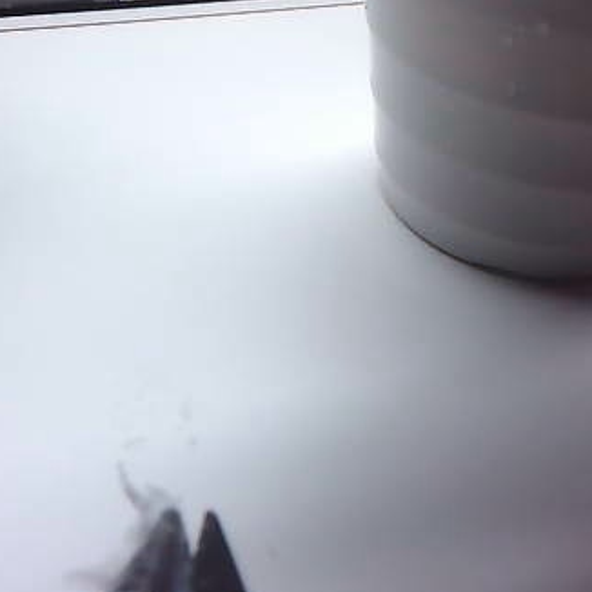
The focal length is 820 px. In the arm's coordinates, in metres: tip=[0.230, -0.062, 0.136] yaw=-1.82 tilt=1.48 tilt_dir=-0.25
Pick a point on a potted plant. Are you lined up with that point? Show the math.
Potted plant: at (571, 80)
Spot straight below the gripper: below the image
Error right in the image: about 0.095 m
Error up in the image: about 0.160 m
Image right, in the arm's axes = (cos(yaw), sin(yaw)) = (cos(-1.82), sin(-1.82)) = (-0.247, -0.969)
Image up, in the arm's axes = (-sin(yaw), cos(yaw)) = (0.969, -0.247)
Move = error right * image right + error up * image up = 0.095 * (-0.247, -0.969) + 0.160 * (0.969, -0.247) = (0.132, -0.132) m
Goal = tip + move = (0.230, -0.062) + (0.132, -0.132) = (0.362, -0.194) m
Length of the move = sqrt(0.132^2 + (-0.132)^2) = 0.187 m
Lined up (within 0.02 m)? 0.187 >= 0.02, so no
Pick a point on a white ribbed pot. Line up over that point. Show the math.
White ribbed pot: at (554, 122)
Spot straight below the gripper: below the image
Error right in the image: about 0.094 m
Error up in the image: about 0.164 m
Image right, in the arm's axes = (cos(yaw), sin(yaw)) = (cos(-1.82), sin(-1.82)) = (-0.247, -0.969)
Image up, in the arm's axes = (-sin(yaw), cos(yaw)) = (0.969, -0.247)
Move = error right * image right + error up * image up = 0.094 * (-0.247, -0.969) + 0.164 * (0.969, -0.247) = (0.136, -0.132) m
Goal = tip + move = (0.230, -0.062) + (0.136, -0.132) = (0.366, -0.194) m
Length of the move = sqrt(0.136^2 + (-0.132)^2) = 0.190 m
Lined up before the move (within 0.02 m)? 0.190 >= 0.02, so no
